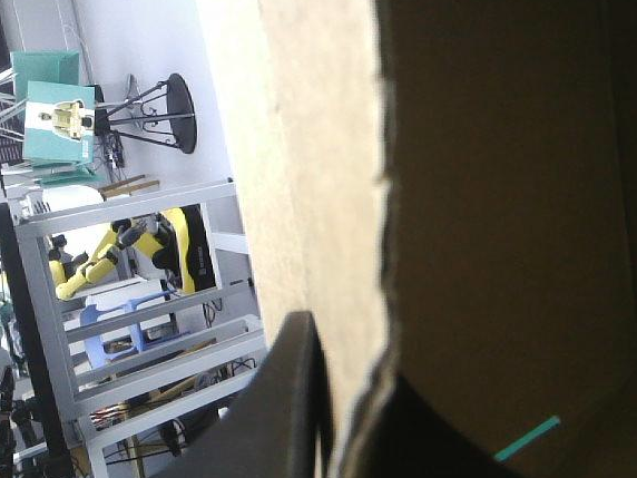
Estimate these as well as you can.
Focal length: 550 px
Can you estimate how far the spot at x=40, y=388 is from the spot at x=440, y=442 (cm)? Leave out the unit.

170

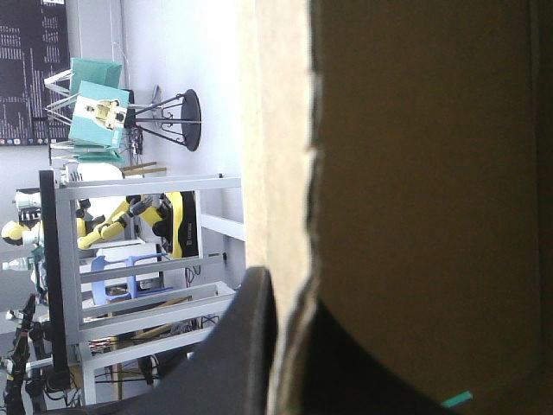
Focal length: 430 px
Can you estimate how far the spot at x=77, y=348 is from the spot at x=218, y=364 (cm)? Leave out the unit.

175

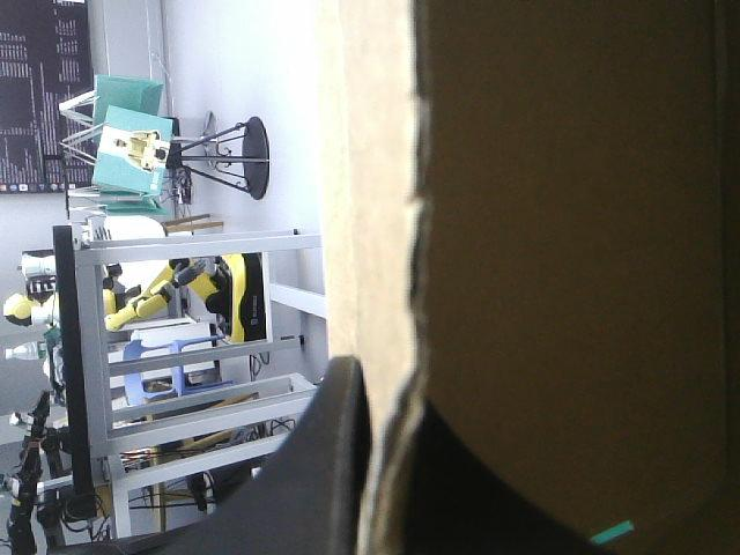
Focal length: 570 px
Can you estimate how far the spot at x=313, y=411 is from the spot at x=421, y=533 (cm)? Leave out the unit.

4

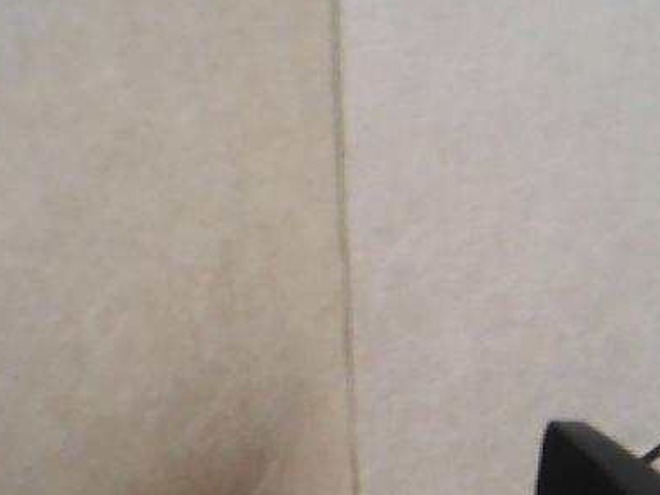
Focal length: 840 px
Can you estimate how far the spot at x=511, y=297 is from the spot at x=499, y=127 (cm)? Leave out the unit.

4

